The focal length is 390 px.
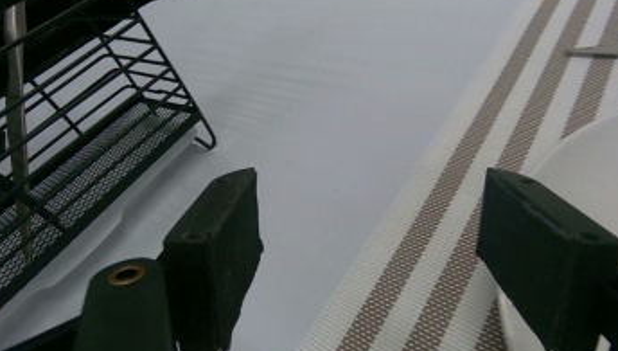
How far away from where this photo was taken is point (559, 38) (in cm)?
24.3

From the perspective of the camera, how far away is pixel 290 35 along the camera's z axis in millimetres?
364

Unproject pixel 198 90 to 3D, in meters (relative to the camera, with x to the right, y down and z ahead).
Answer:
(-0.094, -0.072, 0.342)

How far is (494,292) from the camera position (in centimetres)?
15.0

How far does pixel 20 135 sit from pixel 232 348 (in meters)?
0.163

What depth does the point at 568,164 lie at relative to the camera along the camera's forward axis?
162 millimetres

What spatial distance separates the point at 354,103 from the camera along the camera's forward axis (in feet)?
0.861

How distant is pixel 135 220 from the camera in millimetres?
249

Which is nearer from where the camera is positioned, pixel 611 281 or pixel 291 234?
pixel 611 281

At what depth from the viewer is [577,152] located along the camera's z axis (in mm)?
164

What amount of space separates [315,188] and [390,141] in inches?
2.06

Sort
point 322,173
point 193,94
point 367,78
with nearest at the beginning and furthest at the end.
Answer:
point 322,173, point 367,78, point 193,94

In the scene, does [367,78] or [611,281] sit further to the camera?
[367,78]

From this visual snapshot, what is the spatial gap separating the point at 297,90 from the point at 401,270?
171 millimetres

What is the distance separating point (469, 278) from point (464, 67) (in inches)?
6.04

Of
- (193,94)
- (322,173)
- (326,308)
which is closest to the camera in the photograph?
(326,308)

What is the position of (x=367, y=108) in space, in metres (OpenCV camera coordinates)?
(0.039, -0.044, 0.254)

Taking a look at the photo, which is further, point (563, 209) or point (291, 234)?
point (291, 234)

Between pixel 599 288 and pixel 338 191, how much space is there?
6.01 inches

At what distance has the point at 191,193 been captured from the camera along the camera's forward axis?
25.0cm

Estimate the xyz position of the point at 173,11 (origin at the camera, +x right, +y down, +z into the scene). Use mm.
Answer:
(-172, -209, 507)

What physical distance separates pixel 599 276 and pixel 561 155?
0.120 metres

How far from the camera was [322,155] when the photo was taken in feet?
0.777
